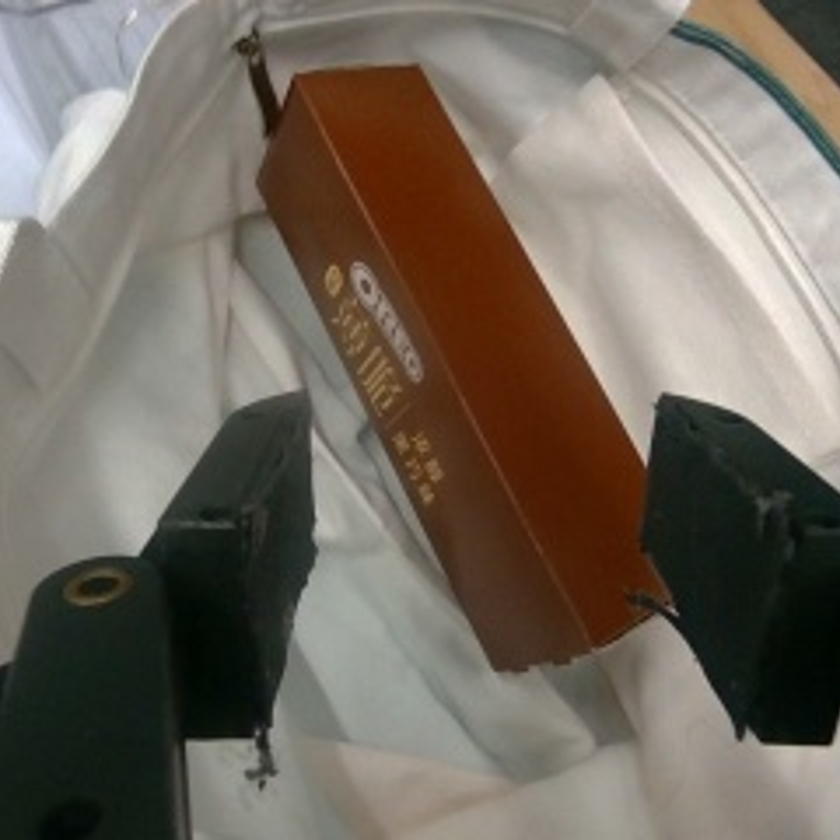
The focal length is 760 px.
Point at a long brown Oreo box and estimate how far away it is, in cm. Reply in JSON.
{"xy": [512, 449], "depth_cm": 20.6}
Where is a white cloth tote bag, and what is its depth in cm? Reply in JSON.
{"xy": [33, 358], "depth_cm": 15.9}
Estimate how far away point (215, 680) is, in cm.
7.7
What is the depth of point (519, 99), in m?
0.273
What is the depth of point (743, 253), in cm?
25.1
